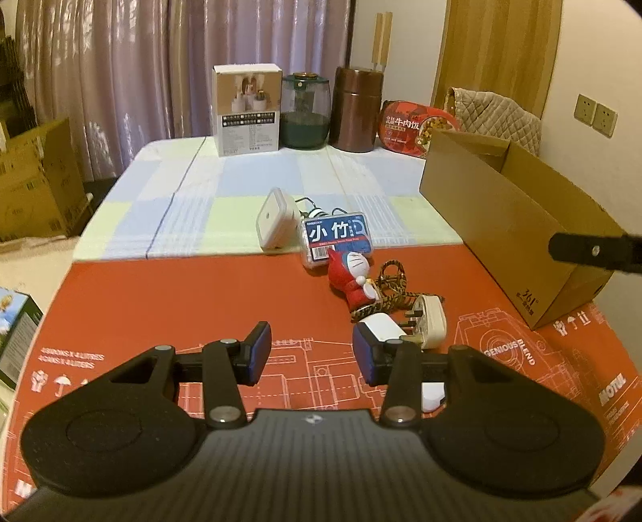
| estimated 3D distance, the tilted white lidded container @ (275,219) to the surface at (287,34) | 1263 millimeters |
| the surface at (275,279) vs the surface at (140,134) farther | The surface at (140,134) |
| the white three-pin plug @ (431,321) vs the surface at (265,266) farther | The surface at (265,266) |
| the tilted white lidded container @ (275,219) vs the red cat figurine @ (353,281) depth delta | 47 millimeters |
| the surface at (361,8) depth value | 999 millimeters |
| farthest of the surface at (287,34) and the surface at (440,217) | The surface at (287,34) |
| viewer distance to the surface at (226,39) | 1108 millimeters |
